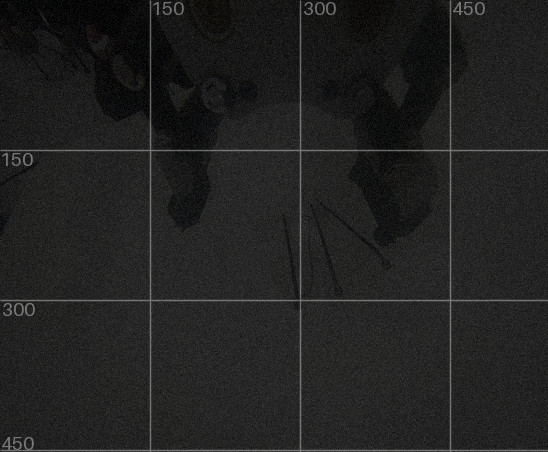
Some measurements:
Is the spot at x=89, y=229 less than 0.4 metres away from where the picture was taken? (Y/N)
Y.

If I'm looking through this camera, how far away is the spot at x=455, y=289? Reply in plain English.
The spot at x=455, y=289 lies at roughly 0.138 metres from the camera.

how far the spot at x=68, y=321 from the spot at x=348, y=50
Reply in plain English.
The 3D distance between the spot at x=68, y=321 and the spot at x=348, y=50 comes to 0.342 metres.

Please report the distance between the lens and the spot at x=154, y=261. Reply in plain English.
The spot at x=154, y=261 is at a depth of 0.216 metres.

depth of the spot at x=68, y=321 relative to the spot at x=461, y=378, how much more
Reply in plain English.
Relative to the spot at x=461, y=378, the spot at x=68, y=321 is further back by 0.093 metres.

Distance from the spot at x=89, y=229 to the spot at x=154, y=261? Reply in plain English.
The distance separating the spot at x=154, y=261 and the spot at x=89, y=229 is roughly 0.135 metres.

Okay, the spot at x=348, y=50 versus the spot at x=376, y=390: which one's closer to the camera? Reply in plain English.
Looking at the spot at x=348, y=50 and the spot at x=376, y=390, what sits nearer the lens is the spot at x=348, y=50.

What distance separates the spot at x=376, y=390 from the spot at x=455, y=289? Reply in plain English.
Taking depth into account, the spot at x=376, y=390 and the spot at x=455, y=289 are 0.090 metres apart.

